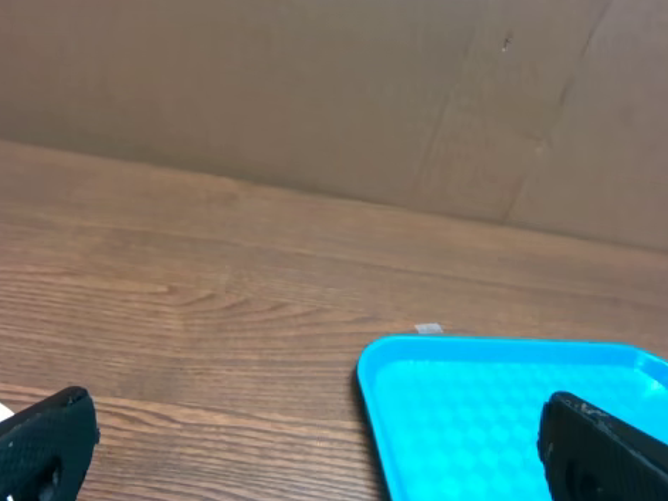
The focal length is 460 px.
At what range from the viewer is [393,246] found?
21.10 inches

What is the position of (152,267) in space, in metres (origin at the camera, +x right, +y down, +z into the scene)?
(-0.161, 0.015, 0.402)

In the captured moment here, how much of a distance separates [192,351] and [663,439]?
0.35 m

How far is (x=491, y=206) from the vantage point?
0.65 metres

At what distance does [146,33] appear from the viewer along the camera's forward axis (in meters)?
0.52

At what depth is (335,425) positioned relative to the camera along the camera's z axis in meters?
0.30

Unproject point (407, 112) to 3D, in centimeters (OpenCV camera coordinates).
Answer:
(9.1, -17.1, 57.5)

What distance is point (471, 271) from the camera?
52.2 centimetres

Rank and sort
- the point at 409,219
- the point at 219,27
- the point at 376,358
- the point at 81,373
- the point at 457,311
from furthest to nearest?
the point at 409,219, the point at 219,27, the point at 457,311, the point at 376,358, the point at 81,373

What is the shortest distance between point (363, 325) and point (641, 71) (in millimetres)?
472

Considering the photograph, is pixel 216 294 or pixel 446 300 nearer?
pixel 216 294

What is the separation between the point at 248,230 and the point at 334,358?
197 millimetres

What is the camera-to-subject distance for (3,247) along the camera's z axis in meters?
0.38

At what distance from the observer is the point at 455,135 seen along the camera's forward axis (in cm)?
59.3

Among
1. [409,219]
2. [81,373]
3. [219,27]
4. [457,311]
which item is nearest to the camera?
[81,373]

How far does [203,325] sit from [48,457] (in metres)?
0.28

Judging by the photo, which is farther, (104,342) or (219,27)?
(219,27)

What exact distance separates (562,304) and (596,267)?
0.474 feet

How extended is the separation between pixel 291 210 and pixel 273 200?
3.0 cm

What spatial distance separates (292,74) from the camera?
1.794 feet

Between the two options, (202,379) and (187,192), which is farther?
(187,192)

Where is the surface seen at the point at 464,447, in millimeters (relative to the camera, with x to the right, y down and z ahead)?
(85, 129, 304)

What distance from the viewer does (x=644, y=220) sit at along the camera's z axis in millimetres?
673
